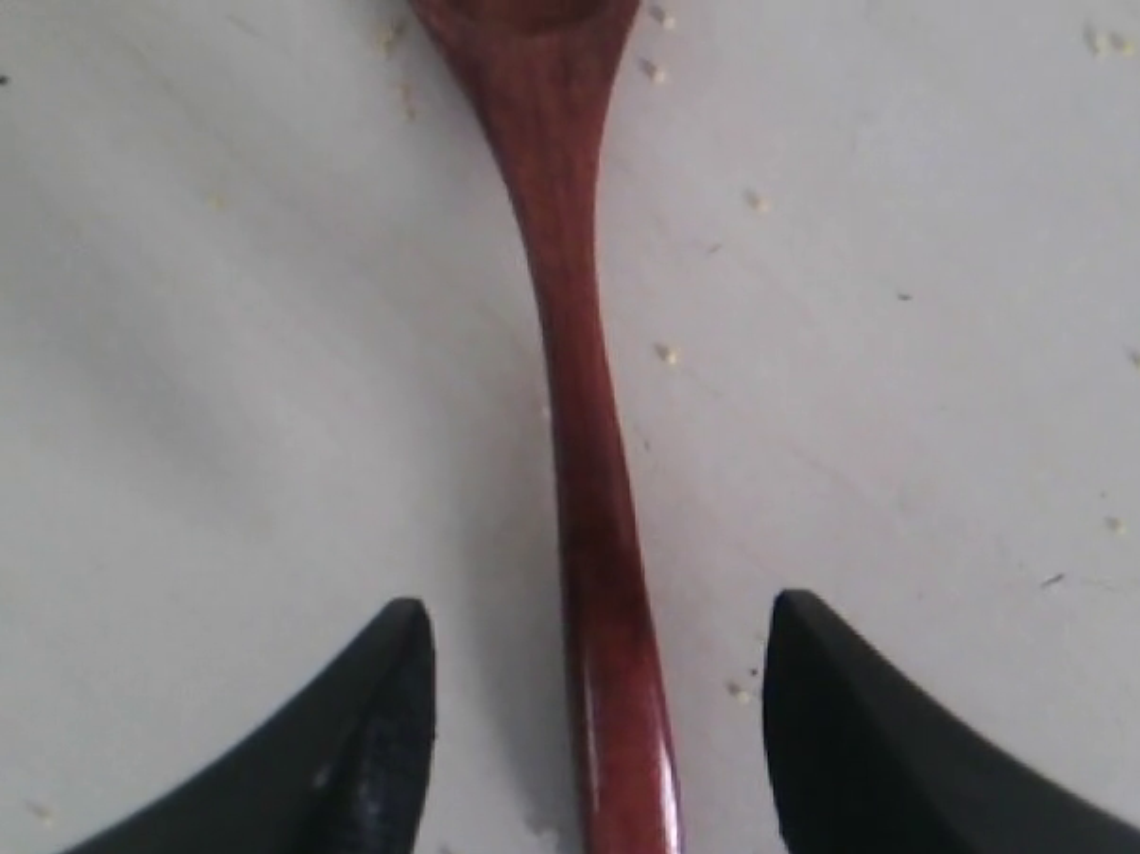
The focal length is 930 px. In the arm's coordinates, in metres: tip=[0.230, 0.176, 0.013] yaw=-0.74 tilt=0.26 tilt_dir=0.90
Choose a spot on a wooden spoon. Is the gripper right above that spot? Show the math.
Wooden spoon: at (577, 378)
Going straight down, the gripper lands at: (597, 617)
Gap right in the image ≈ -0.003 m
Gap up in the image ≈ 0.035 m
Image right, in the arm's axes = (cos(yaw), sin(yaw)) = (cos(-0.74), sin(-0.74)) = (0.738, -0.674)
Image up, in the arm's axes = (-sin(yaw), cos(yaw)) = (0.674, 0.738)
Move = gap right · image right + gap up · image up = -0.003 · (0.738, -0.674) + 0.035 · (0.674, 0.738) = (0.021, 0.028) m
Target = tip + move = (0.230, 0.176) + (0.021, 0.028) = (0.251, 0.204) m
Length of the move = √(0.021² + 0.028²) = 0.035 m
Lined up (within 0.02 m)? 0.035 ≥ 0.02, so no
